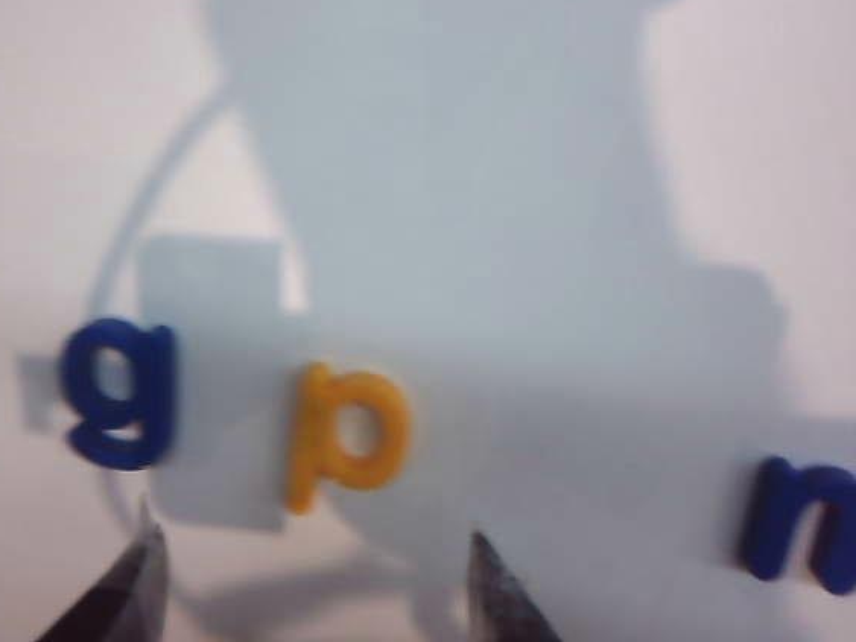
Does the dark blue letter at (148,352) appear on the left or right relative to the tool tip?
left
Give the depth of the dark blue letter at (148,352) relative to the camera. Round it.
14 cm
